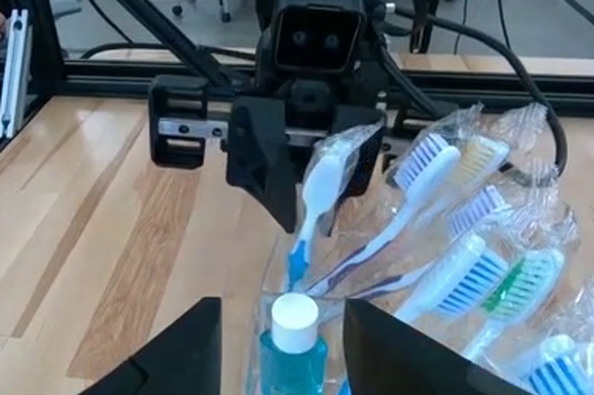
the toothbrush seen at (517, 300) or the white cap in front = toothbrush
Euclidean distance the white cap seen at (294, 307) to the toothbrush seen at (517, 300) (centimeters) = 10.2
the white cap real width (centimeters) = 2.0
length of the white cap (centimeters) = 2.9
